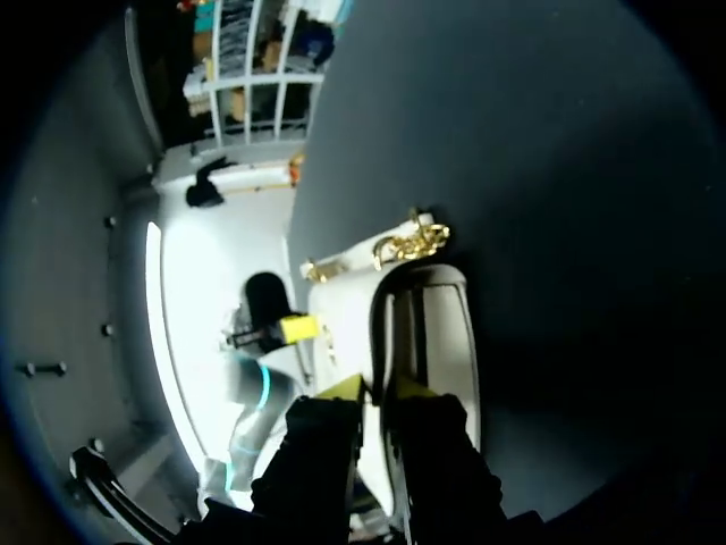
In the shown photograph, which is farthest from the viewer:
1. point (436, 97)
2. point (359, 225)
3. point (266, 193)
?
point (266, 193)

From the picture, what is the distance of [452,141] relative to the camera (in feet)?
0.323

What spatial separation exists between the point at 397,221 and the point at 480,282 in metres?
0.077

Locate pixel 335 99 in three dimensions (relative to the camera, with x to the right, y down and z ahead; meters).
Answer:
(-0.047, -0.221, 0.228)

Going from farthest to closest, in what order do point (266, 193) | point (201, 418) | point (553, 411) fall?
point (266, 193) > point (201, 418) > point (553, 411)

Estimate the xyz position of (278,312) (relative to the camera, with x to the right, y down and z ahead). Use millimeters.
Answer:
(-138, 45, 328)

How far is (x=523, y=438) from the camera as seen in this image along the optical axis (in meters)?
0.079

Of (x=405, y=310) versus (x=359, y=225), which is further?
(x=359, y=225)

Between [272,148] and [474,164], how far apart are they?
12.123ft

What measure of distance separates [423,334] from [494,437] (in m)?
0.072

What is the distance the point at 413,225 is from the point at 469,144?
55mm

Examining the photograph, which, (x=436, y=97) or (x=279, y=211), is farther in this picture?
(x=279, y=211)

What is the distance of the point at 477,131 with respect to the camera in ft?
0.273

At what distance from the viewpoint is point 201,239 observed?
7.574 ft

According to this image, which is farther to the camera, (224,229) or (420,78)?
(224,229)

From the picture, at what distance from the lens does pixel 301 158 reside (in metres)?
2.823

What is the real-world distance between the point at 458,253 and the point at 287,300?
0.969 feet

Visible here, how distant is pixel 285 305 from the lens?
340 millimetres

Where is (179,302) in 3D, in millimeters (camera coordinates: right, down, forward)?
(-2194, 234, 2073)

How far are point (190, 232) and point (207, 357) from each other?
1492mm

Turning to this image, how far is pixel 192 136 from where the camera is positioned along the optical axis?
2.389 m

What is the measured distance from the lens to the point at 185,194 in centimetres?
214.7

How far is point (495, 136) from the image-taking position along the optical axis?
76mm
